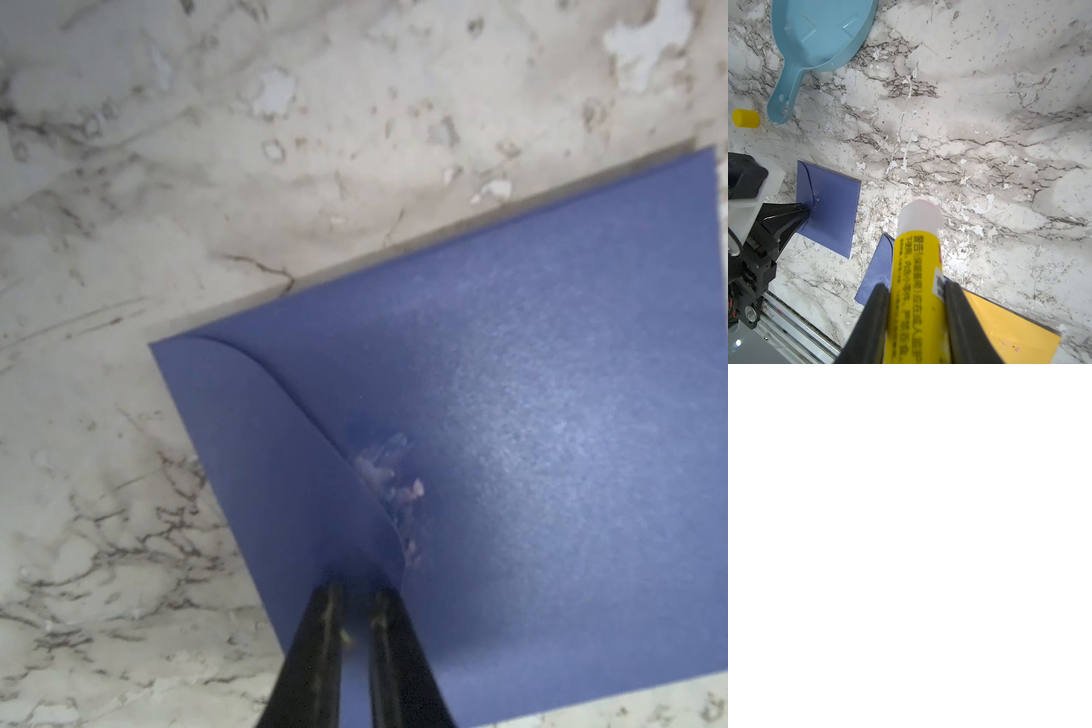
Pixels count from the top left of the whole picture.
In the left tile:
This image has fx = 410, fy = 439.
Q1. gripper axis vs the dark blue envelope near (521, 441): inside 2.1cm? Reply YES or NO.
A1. NO

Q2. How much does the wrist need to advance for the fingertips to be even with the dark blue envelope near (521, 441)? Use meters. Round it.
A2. 0.01

